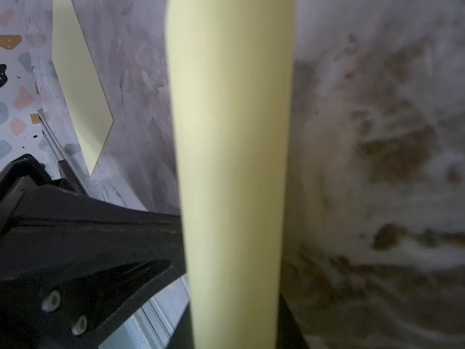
Under 30 centimetres from my fingertips to the yellow paper at x=88, y=108? Return JSON. Answer: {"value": true}
